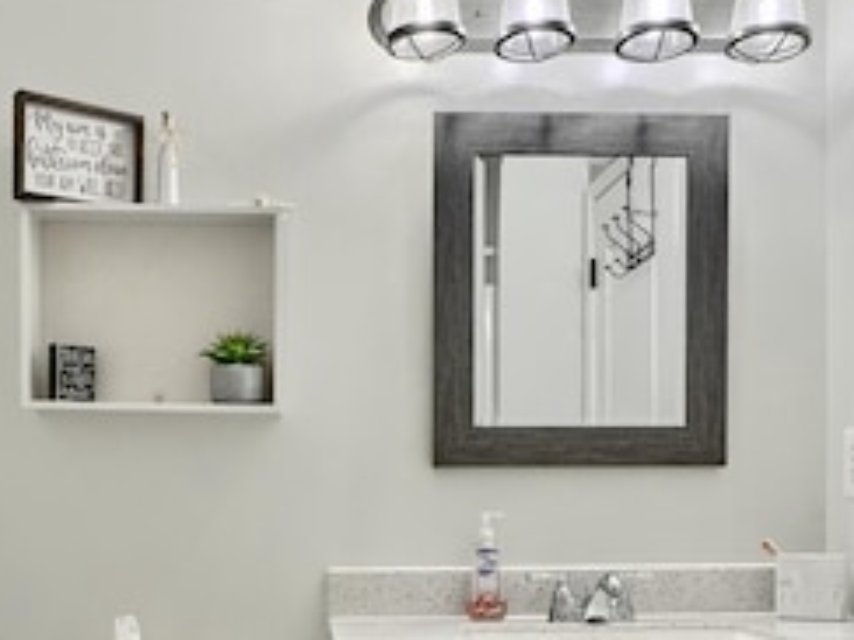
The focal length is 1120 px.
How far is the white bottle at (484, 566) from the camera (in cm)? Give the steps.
Opposite edges: (486, 513), (486, 621)
Actual span ≈ 19.9 cm
Apparent span = 621 − 513 = 108 px
Depth = focal length × actual span / apparent span = 1120 × 19.9 / 108 = 206.4 cm
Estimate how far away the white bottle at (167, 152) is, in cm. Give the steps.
Opposite edges: (166, 110), (169, 206)
Actual span ≈ 17.5 cm
Apparent span = √((169 − 166)² + (206 − 110)²) = 96 px
Depth = focal length × actual span / apparent span = 1120 × 17.5 / 96 = 204.2 cm
